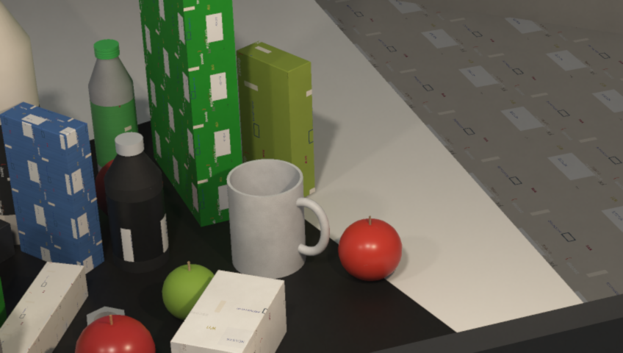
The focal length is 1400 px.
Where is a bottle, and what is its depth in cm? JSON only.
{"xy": [110, 100], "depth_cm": 167.3}
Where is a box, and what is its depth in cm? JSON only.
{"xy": [52, 185], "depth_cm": 150.6}
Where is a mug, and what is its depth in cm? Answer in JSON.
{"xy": [270, 218], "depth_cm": 149.4}
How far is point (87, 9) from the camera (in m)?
2.202
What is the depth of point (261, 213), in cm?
149.0
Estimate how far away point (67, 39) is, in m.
2.105
